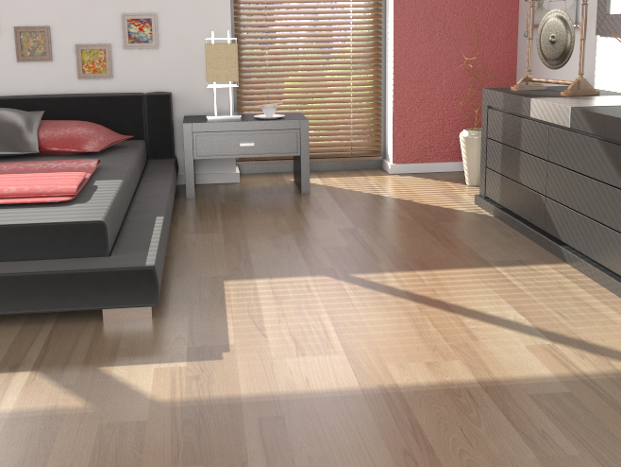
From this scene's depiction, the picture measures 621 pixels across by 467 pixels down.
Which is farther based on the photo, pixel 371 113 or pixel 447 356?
pixel 371 113

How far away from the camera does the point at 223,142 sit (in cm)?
464

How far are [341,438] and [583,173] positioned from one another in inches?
67.2

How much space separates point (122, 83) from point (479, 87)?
2.10 m

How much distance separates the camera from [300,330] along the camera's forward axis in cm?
264

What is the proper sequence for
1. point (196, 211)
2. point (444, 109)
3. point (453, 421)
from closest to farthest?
1. point (453, 421)
2. point (196, 211)
3. point (444, 109)

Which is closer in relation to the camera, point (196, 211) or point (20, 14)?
point (196, 211)

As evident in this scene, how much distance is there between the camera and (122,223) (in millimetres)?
3402

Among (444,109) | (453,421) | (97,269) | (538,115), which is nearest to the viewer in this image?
(453,421)

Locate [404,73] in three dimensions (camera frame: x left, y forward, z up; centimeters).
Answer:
(-59, 521, 100)

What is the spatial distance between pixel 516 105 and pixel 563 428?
7.00 feet

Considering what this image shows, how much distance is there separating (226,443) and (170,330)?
2.57 feet

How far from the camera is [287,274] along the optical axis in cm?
323

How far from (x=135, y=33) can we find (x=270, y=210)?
4.66 ft

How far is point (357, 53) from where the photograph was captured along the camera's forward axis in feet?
17.7

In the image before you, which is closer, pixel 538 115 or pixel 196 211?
pixel 538 115

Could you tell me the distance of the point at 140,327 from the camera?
2686mm

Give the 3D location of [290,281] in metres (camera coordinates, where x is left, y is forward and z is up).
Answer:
(0.08, 3.15, -0.18)

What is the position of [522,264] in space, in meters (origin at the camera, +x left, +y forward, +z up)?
(-0.84, 3.33, -0.12)

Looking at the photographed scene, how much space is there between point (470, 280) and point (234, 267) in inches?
36.4

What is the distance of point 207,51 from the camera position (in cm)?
464

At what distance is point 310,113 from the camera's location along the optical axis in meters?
5.37

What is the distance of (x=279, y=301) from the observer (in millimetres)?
2927
